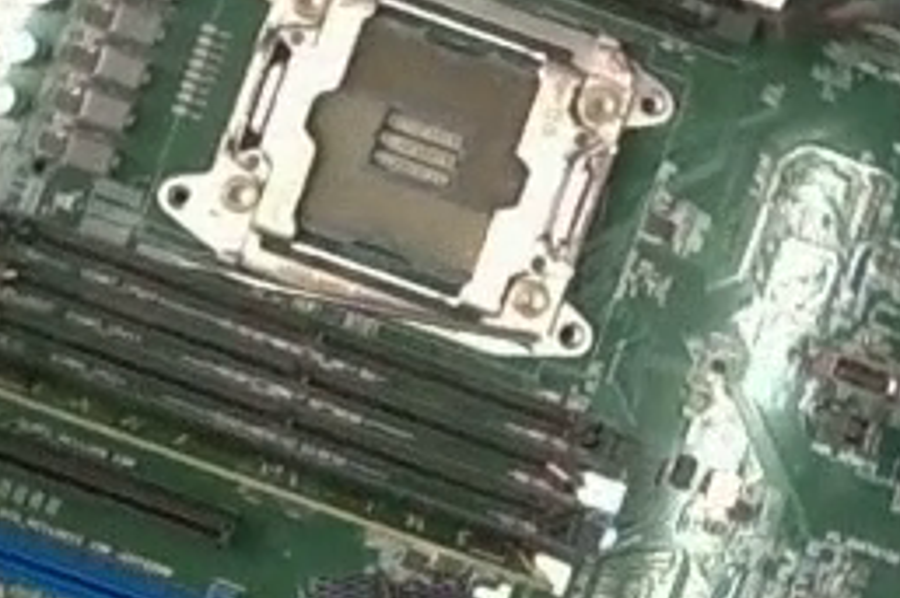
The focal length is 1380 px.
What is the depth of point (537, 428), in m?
0.308
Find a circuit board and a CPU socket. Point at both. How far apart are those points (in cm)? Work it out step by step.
Circuit board: at (5, 470), depth ≈ 30.7 cm
CPU socket: at (414, 155), depth ≈ 31.2 cm
Difference in the image plane ≈ 11.5 cm
Depth difference = 31.2 - 30.7 = 0.5 cm
Straight-line distance = √(difference in the image plane² + depth difference²) = √(11.5² + 0.5²) = 11.5 cm
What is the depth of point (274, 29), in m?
0.312
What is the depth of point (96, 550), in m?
0.312
